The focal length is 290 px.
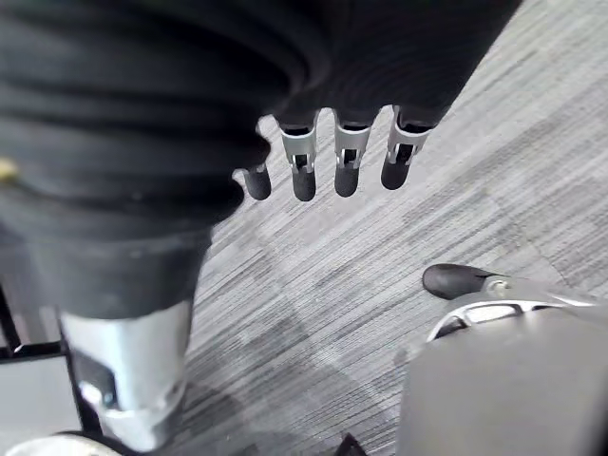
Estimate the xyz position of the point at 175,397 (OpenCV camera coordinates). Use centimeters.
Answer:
(-3.8, 4.9, 8.9)

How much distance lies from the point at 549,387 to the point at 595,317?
0.070m

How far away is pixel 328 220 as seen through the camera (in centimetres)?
65.8

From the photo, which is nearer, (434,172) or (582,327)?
(582,327)

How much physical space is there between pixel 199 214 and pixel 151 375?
0.050m

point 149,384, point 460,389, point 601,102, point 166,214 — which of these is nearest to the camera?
point 166,214

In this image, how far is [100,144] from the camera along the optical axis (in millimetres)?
46

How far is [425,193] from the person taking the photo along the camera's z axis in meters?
0.593

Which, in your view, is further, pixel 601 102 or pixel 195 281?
pixel 601 102

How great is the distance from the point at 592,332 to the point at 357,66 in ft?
0.630

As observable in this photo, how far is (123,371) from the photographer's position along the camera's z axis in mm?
75

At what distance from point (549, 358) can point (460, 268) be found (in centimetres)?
36.6

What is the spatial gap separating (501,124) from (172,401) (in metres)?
0.716

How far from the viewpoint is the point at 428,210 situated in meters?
0.585

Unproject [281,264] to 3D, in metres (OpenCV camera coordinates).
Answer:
(-0.035, 0.061, 0.682)

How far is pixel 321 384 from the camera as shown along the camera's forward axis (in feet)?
1.981

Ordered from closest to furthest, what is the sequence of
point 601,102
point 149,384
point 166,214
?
1. point 166,214
2. point 149,384
3. point 601,102

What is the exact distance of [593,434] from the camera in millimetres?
108

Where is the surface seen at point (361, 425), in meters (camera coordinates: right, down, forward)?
(0.128, 0.366, 0.563)

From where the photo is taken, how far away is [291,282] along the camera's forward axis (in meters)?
0.666

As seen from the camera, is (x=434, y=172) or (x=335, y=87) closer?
(x=335, y=87)

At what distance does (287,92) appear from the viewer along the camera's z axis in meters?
0.060

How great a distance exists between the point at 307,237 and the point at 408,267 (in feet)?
0.748
